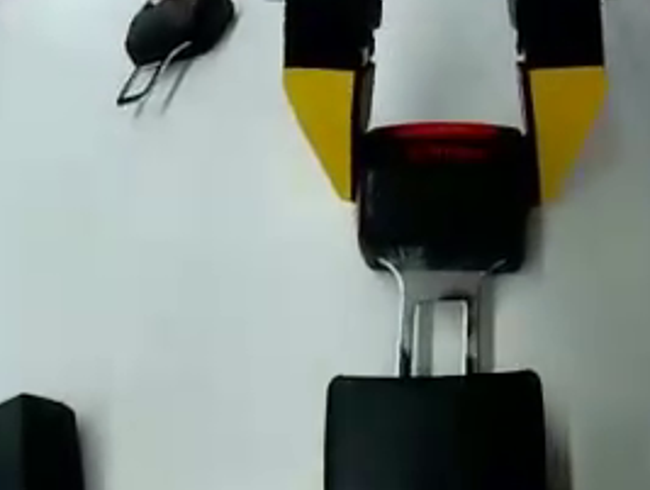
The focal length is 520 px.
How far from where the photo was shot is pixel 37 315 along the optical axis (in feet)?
0.630

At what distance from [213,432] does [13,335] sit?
0.375 feet

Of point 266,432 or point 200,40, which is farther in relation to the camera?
point 200,40

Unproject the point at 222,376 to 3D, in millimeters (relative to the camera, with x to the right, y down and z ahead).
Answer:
(-32, 39, 153)

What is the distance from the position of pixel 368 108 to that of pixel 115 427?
129mm

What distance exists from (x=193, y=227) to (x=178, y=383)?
0.059m

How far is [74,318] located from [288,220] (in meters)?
0.092

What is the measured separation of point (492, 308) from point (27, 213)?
0.725 feet

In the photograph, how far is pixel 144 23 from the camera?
24.6 centimetres

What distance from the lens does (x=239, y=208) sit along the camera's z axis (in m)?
0.187

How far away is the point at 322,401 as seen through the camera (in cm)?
14.0

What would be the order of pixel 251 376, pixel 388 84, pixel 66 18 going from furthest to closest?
pixel 66 18 > pixel 388 84 > pixel 251 376

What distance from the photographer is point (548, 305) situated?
0.452 ft

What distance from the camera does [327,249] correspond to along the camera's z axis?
16.7 cm

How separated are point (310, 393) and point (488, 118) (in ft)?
0.382

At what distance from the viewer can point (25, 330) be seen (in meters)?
0.190

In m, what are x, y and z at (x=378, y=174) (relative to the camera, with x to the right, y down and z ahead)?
(0.015, -0.021, 0.149)

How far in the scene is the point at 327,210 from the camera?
175 millimetres

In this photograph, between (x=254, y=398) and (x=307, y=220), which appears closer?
(x=254, y=398)

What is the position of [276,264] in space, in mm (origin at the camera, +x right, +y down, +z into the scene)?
(-16, 6, 169)

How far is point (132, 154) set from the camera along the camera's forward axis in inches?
8.81

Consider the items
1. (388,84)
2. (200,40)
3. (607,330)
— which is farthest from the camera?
(200,40)

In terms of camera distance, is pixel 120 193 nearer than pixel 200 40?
Yes
